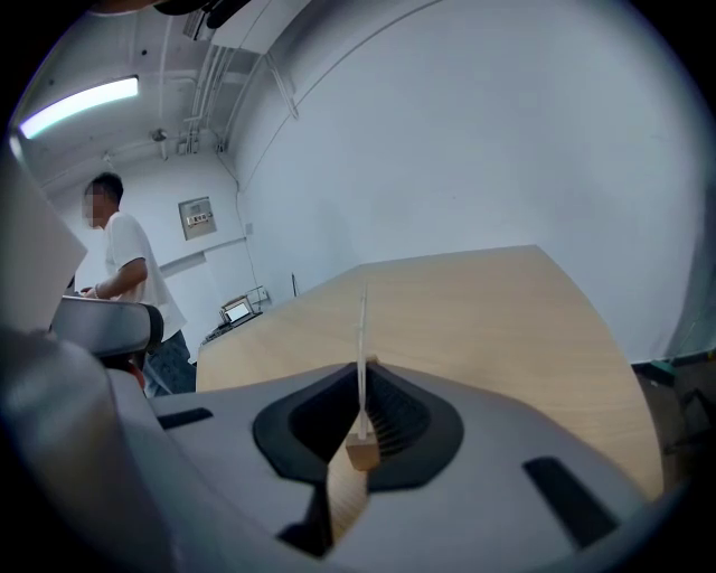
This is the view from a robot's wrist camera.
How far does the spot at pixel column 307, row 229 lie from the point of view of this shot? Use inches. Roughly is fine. Approximately 52 in.
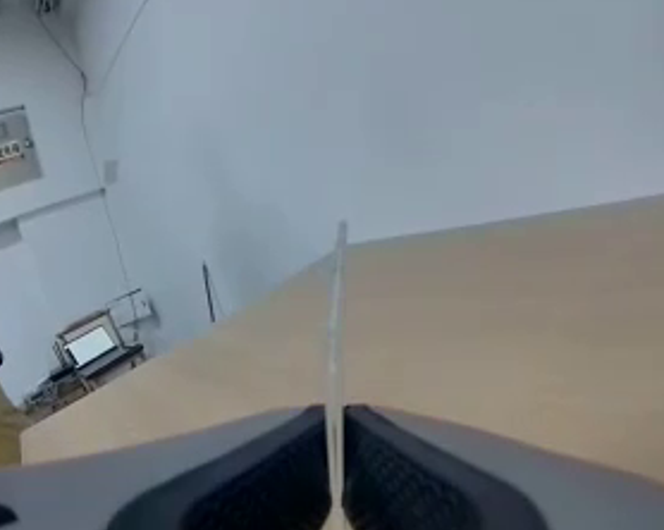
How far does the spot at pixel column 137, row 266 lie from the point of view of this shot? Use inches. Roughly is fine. Approximately 97 in.
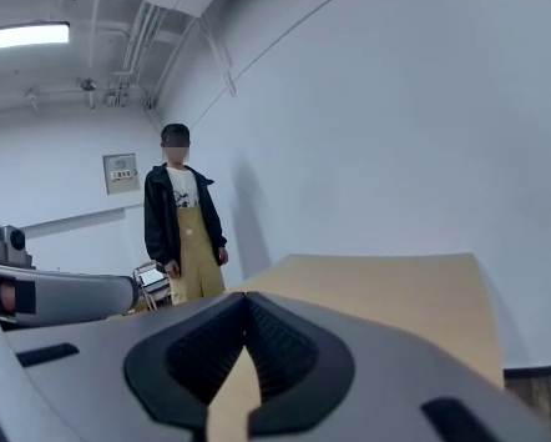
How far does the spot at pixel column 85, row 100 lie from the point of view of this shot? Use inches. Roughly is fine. Approximately 56 in.
